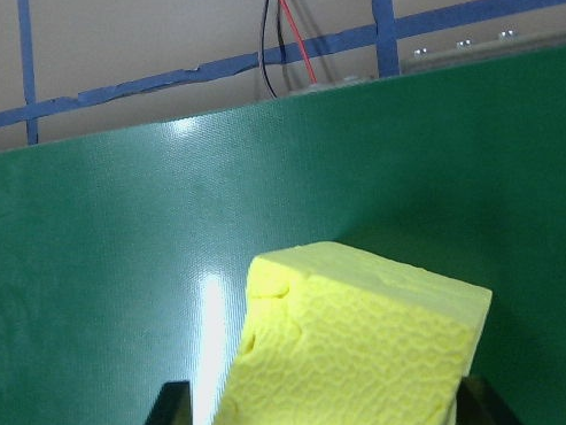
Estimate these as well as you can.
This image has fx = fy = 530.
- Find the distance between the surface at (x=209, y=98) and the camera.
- 0.299 m.
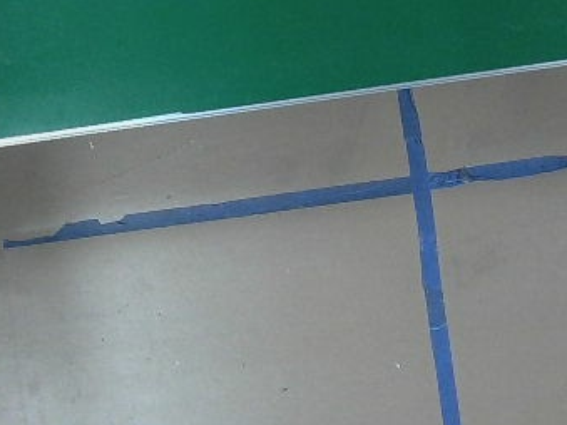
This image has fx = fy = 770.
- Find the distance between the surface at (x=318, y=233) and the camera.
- 0.456 m.
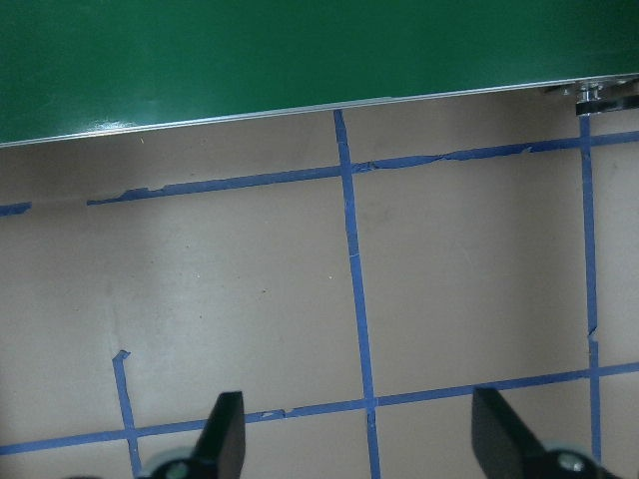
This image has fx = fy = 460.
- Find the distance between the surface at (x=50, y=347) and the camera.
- 0.456 m.
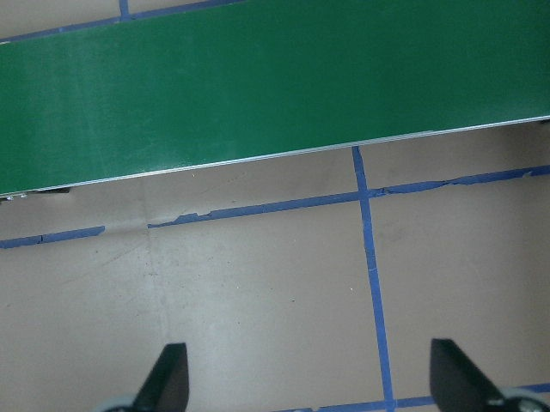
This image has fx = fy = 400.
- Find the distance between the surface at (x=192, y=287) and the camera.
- 0.463 m.
